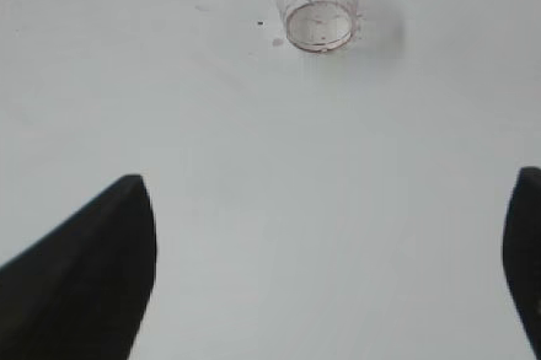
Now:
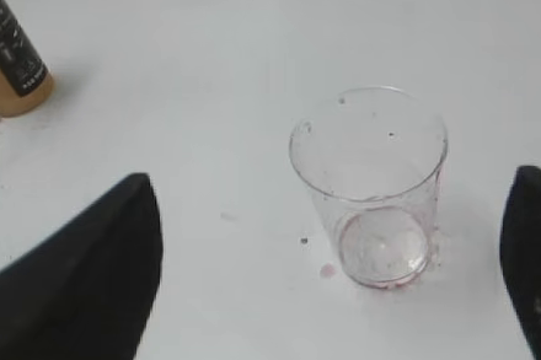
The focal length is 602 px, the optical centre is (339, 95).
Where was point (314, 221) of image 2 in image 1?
[267, 11]
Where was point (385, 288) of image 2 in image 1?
[319, 51]
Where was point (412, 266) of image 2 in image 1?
[339, 37]
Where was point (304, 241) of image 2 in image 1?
[260, 23]
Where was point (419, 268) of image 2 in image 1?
[345, 39]
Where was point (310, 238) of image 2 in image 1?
[265, 22]
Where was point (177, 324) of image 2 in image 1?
[164, 74]
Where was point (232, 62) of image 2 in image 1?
out of view
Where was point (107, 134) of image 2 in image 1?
out of view
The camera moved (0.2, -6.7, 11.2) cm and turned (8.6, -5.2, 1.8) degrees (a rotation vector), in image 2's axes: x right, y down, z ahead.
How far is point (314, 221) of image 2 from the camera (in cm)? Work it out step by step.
Match in image 1: (267, 11)
Lens distortion: small
Corrected for the turn = (267, 11) rotated by (-8.6, 5.2, -1.8) degrees = (321, 104)
Parallax in y = 104 - 221 = -117 px
Pixels from centre = 104 - 95 = 9 px
Depth = (focal length * move down - pixels from centre * move ahead) / parallax = (602 * (-6.7) - 9 * 11.2) / (-117) = (-4033.4 - 100.8) / (-117) = -4134.2 / (-117) = 35.3 cm
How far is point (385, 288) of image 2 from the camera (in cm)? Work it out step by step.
Match in image 1: (319, 51)
Lens distortion: small
Corrected for the turn = (319, 51) rotated by (-8.6, 5.2, -1.8) degrees = (374, 141)
Parallax in y = 141 - 288 = -147 px
Pixels from centre = 141 - 95 = 46 px
Depth = (focal length * move down - pixels from centre * move ahead) / parallax = (602 * (-6.7) - 46 * 11.2) / (-147) = (-4033.4 - 515.2) / (-147) = -4548.6 / (-147) = 30.9 cm
